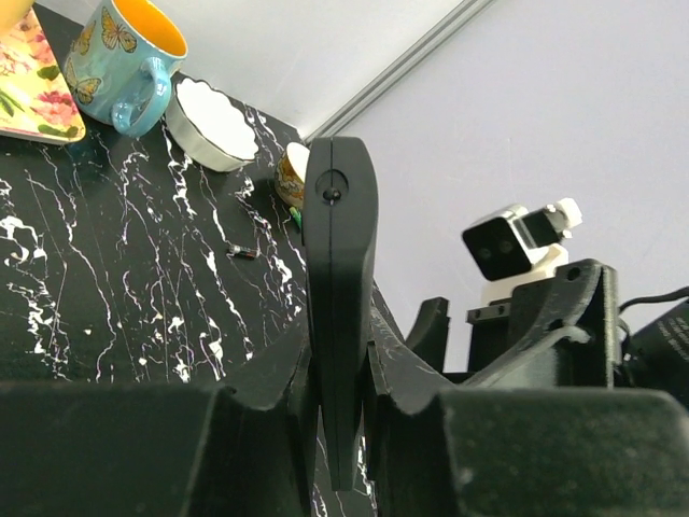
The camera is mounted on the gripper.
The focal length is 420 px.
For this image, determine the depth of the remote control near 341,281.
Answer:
About 2.9 inches
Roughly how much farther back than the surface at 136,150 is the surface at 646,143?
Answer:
About 6.9 inches
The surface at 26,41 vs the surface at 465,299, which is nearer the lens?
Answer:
The surface at 26,41
